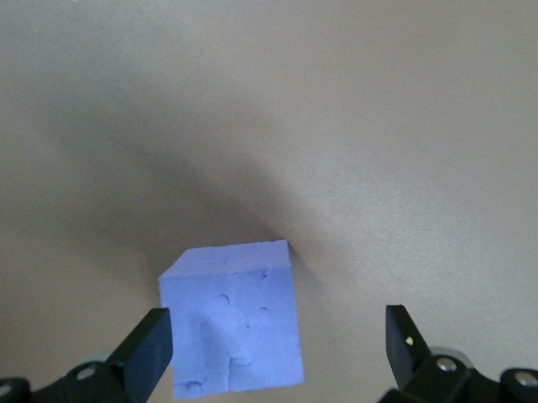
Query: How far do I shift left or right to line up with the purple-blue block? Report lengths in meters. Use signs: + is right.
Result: -0.025
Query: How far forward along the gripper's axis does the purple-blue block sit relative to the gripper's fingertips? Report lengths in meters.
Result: 0.011
